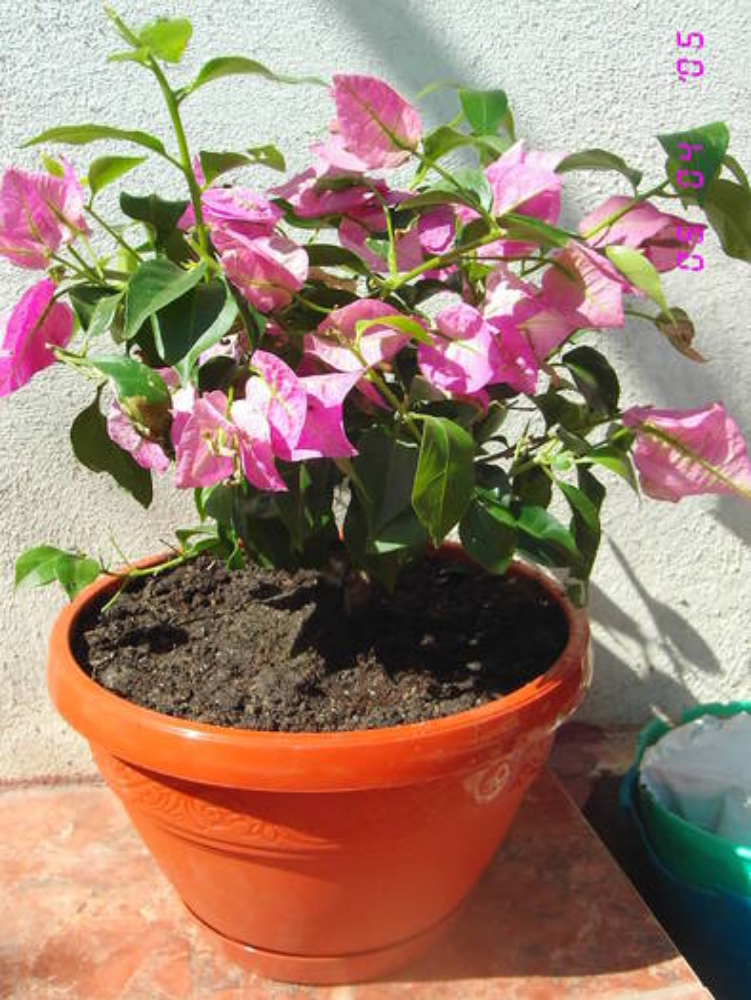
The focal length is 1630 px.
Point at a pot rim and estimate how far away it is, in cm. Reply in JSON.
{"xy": [307, 745], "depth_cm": 84.5}
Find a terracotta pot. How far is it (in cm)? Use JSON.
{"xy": [323, 812], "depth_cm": 86.7}
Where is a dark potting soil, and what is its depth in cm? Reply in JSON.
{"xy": [319, 646], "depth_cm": 94.9}
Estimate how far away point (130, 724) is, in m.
0.876
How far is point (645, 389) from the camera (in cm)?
116.5
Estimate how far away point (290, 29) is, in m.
1.057
